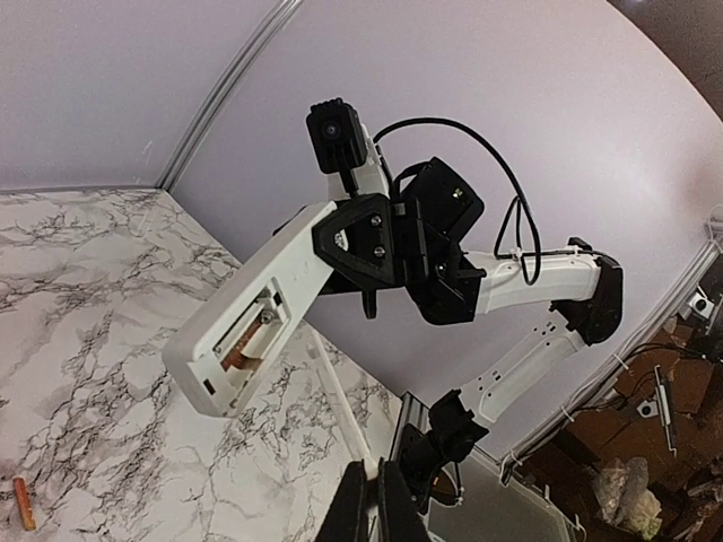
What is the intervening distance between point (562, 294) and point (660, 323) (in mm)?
458

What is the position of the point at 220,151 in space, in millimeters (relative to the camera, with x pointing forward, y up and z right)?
(775, 282, -328)

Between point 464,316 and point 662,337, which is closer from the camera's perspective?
point 464,316

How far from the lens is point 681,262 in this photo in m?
0.620

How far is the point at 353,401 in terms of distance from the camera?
0.636 metres

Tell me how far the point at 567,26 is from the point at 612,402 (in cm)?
80.5

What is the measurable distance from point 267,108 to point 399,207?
60.4cm

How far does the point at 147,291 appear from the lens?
19.31 inches

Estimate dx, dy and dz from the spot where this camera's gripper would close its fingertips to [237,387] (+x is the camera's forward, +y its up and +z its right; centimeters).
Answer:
(4.3, 1.1, -5.1)

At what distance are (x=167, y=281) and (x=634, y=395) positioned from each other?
980 millimetres

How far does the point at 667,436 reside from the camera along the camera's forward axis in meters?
0.537

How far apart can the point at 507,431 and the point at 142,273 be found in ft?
2.548

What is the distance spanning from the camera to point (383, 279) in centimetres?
25.0

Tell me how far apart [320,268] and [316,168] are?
0.580 meters

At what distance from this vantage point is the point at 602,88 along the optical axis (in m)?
0.598

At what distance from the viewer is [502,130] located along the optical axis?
25.94 inches

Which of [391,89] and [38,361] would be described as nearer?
[38,361]

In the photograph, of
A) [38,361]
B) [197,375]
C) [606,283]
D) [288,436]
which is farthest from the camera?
[288,436]

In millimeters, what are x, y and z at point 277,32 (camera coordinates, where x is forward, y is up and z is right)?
(699, 539, -199)

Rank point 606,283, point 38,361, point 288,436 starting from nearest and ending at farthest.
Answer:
point 38,361 < point 606,283 < point 288,436

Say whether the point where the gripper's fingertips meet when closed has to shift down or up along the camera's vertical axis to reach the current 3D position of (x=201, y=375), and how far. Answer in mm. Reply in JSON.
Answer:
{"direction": "up", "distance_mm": 20}

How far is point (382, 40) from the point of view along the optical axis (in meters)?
0.667

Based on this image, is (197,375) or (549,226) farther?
(549,226)

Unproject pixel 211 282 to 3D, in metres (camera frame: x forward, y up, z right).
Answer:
(0.630, -0.007, -0.273)

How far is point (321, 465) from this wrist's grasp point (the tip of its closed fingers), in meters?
0.418

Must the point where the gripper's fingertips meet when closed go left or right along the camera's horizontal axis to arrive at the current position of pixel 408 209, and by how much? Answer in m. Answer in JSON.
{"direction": "right", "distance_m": 0.028}

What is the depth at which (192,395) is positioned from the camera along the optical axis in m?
0.127
